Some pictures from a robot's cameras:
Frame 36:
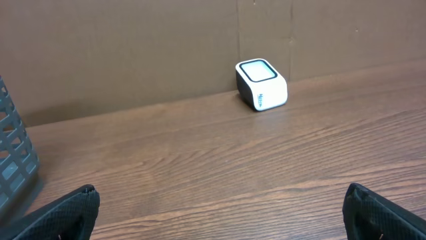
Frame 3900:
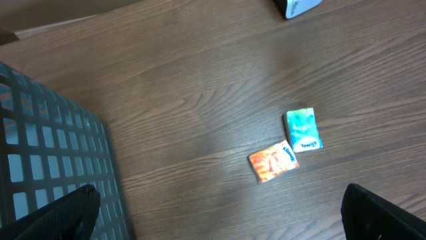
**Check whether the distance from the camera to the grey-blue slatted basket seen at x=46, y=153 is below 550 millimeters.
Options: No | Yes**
Yes

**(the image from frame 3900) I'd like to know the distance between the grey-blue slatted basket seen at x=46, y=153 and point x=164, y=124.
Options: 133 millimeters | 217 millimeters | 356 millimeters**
217 millimeters

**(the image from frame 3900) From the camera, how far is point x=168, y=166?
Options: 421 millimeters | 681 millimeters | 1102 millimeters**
421 millimeters

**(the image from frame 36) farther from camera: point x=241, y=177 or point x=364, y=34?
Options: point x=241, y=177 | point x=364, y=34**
point x=364, y=34

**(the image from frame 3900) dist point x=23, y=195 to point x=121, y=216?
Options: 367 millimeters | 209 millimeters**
209 millimeters

